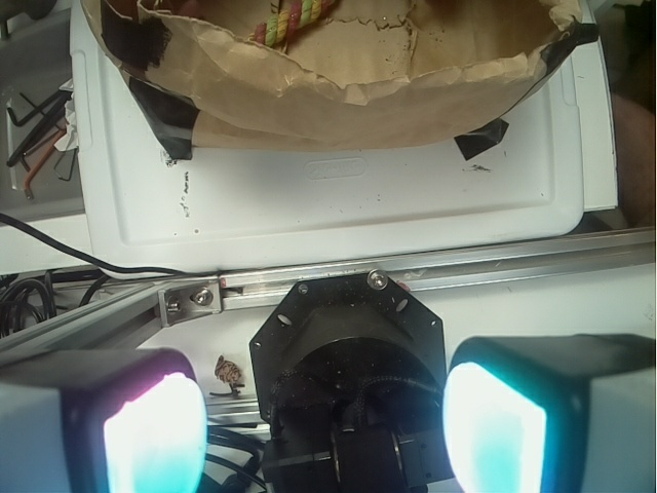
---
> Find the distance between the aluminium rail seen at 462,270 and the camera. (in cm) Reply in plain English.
28.3 cm from the camera.
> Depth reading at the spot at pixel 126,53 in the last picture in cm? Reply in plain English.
Estimated at 14.3 cm.
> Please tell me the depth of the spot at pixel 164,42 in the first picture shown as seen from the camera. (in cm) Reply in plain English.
The camera is 13.7 cm from the spot at pixel 164,42 in the first picture shown.
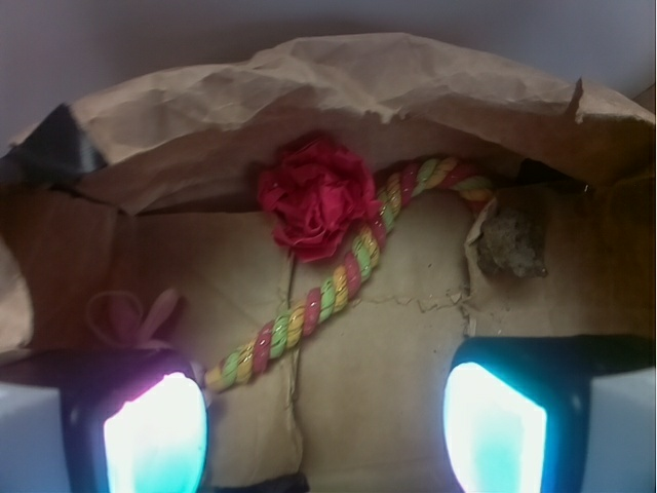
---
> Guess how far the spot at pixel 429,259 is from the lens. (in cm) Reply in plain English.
The spot at pixel 429,259 sits about 21.9 cm away.
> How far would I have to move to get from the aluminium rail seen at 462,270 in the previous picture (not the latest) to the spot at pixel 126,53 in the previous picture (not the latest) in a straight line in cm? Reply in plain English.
I'd say 27.2 cm.
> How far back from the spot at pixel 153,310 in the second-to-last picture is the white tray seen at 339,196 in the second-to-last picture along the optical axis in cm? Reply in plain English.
4.4 cm farther.
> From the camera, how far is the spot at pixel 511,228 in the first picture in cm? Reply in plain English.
28.2 cm, roughly.
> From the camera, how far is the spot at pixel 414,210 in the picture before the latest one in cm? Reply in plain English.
I'd estimate 28.0 cm.
